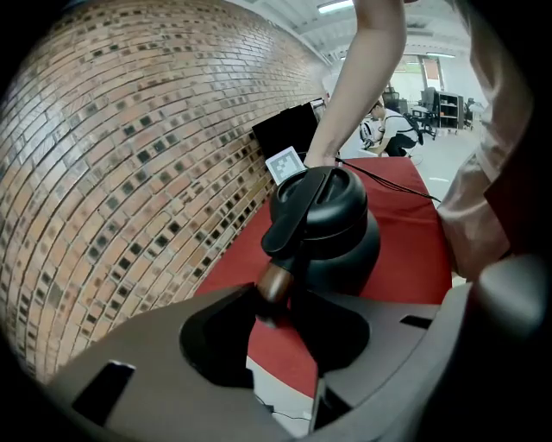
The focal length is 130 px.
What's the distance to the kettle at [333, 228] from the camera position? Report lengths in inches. 3.1 in
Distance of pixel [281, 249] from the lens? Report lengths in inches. 2.8 in
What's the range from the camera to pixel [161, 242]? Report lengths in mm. 447 mm
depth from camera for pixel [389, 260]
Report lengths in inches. 8.2 in
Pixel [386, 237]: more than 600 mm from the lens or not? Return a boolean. false
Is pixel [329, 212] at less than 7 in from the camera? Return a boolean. true
